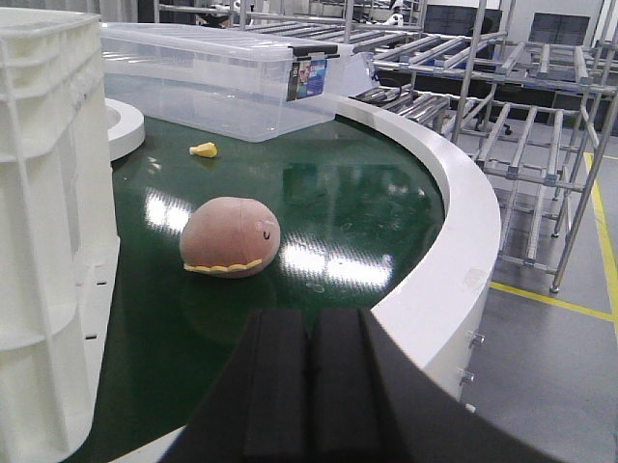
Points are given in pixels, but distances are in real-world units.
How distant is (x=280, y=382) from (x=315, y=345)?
1.5cm

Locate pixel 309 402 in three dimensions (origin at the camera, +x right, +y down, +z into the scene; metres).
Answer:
(0.000, 0.033, 0.086)

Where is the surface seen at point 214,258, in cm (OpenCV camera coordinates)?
(-8.3, 3.8, 42.4)

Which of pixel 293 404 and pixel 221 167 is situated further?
pixel 221 167

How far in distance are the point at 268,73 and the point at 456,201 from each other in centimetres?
45.2

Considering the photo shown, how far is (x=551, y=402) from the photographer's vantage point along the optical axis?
1.50m

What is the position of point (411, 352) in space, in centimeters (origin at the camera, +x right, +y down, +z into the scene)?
(6.9, 9.0, 31.8)

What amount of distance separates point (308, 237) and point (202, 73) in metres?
0.51

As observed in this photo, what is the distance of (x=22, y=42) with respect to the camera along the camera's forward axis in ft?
0.61

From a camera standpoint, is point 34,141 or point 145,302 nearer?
point 34,141

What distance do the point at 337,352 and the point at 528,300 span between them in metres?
2.17

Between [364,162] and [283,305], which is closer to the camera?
[283,305]

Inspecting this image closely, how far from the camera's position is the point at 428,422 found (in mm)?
72

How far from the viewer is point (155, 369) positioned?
0.33 metres

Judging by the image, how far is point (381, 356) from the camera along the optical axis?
9.4 centimetres

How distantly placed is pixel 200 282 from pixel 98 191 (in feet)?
0.40

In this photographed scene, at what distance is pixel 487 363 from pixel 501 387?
0.11 m

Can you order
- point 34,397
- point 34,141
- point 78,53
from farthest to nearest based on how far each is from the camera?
point 78,53
point 34,397
point 34,141

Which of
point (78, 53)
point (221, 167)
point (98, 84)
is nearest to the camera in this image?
point (78, 53)

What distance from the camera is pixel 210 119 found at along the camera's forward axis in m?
0.95

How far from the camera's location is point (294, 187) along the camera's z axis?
2.288 ft

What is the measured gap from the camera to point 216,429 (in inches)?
2.97

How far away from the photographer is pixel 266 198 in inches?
25.72
